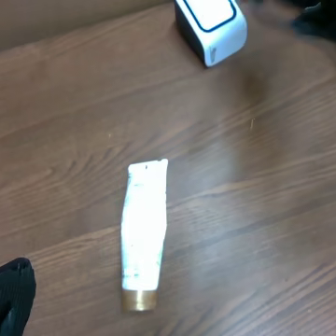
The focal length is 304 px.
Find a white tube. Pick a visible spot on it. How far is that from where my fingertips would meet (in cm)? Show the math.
Where the fingertips would meet: pixel (186, 276), depth: about 9.5 cm
White tube: pixel (144, 234), depth: about 43.7 cm
Ahead = object depth - fingertip depth = 43.7 - 9.5 = 34.2 cm
Right of the fingertips: about -6.5 cm
Down from the fingertips: about 6.1 cm
Total distance = sqrt(ahead^2 + right^2 + down^2) = sqrt(34.2^2 + (-6.5)^2 + 6.1^2) = 35.3 cm
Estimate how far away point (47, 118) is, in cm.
52.7
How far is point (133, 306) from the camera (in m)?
0.40
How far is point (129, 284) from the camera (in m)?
0.41
